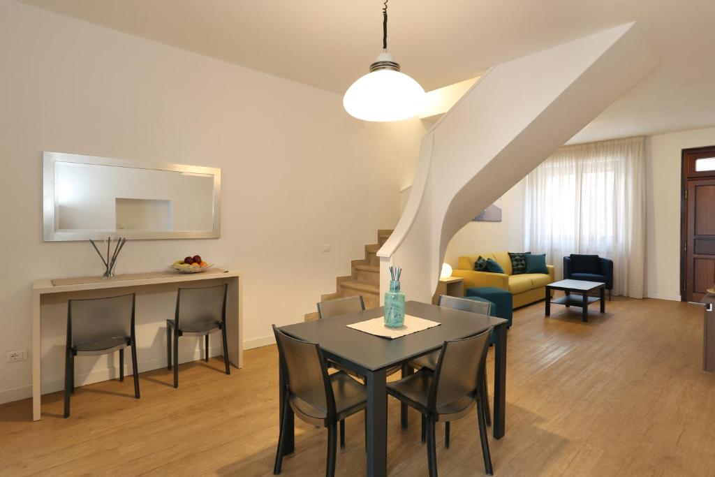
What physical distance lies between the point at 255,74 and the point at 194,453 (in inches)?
136

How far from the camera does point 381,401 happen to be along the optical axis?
1.66 m

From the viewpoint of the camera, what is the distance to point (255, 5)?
280cm

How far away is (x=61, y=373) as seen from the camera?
3.08 m

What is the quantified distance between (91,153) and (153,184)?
0.51 metres

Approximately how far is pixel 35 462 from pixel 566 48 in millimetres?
4738

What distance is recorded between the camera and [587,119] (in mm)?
3879

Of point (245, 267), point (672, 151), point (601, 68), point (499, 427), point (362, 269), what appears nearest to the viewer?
point (499, 427)

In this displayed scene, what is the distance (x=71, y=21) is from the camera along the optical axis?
3.07 metres

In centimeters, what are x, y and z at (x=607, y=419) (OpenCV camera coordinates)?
(171, 123, 267)

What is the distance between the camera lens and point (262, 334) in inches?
165

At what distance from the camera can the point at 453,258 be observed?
6.47m

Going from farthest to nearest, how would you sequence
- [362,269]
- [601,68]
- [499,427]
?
[362,269]
[601,68]
[499,427]

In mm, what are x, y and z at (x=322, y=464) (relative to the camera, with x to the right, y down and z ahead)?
(-193, 1266, 2188)

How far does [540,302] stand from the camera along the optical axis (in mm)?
6656

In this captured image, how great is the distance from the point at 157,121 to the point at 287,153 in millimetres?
1309

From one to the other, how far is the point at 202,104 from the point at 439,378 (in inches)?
129

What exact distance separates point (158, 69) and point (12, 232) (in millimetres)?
1750

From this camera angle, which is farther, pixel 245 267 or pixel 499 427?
pixel 245 267

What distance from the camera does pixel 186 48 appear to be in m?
3.56

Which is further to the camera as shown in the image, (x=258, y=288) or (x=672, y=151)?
(x=672, y=151)

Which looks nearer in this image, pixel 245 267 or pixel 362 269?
pixel 245 267

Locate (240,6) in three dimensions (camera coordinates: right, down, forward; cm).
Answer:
(-84, -167, 282)
